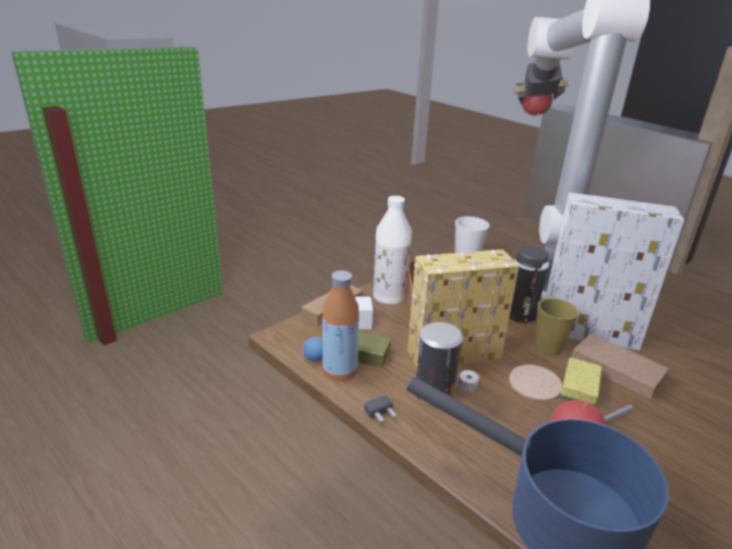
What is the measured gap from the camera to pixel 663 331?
1068 millimetres

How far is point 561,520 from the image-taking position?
23.06 inches

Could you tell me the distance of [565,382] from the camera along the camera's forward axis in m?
0.879

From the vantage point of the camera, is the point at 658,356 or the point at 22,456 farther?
the point at 22,456

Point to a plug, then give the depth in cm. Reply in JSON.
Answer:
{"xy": [379, 407], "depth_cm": 83.2}

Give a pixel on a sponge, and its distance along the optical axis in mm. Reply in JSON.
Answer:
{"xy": [582, 381], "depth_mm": 882}

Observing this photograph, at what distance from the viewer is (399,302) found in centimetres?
113.5

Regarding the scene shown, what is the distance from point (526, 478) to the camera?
629 mm

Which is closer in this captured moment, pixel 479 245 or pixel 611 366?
pixel 611 366

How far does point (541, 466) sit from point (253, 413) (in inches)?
48.14

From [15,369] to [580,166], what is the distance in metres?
1.920

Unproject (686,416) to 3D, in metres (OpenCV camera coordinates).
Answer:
(0.526, 0.233, 0.852)

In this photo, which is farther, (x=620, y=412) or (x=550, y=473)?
(x=620, y=412)

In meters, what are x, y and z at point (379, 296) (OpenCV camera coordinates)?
(0.031, 0.046, 1.133)

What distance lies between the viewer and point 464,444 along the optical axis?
79.2 centimetres

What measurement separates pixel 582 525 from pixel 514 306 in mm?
540

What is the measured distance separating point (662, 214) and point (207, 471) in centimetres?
134.7

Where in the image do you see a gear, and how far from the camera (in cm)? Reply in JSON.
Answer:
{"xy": [468, 381], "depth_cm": 88.6}

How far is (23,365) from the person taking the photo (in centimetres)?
197.5

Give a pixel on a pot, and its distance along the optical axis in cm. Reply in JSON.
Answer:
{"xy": [573, 479], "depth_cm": 73.3}

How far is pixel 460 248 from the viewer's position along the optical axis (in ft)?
4.100
